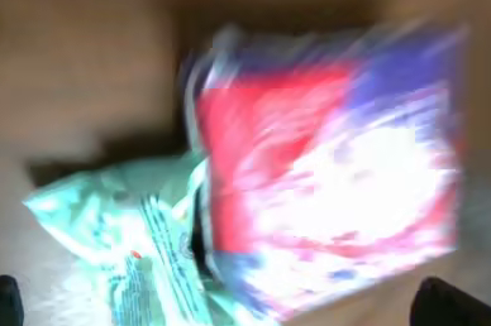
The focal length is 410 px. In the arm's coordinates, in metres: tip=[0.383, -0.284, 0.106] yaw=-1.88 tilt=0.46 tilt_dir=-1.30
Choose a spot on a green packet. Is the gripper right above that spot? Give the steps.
Green packet: pixel (115, 211)
Spot straight below the gripper: (134, 195)
Error right in the picture ~ -0.007 m
Error up in the picture ~ -0.007 m
Picture right, in the arm's axes = (cos(yaw), sin(yaw)) = (cos(-1.88), sin(-1.88)) = (-0.304, -0.953)
Picture up, in the arm's axes = (-sin(yaw), cos(yaw)) = (0.953, -0.304)
Move = error right * picture right + error up * picture up = -0.007 * (-0.304, -0.953) + (-0.007) * (0.953, -0.304) = (-0.005, 0.009) m
Target = tip + move = (0.383, -0.284) + (-0.005, 0.009) = (0.378, -0.275) m
Length of the move = sqrt((-0.005)**2 + 0.009**2) = 0.010 m
Lined up (within 0.02 m)? 0.010 < 0.02, so yes
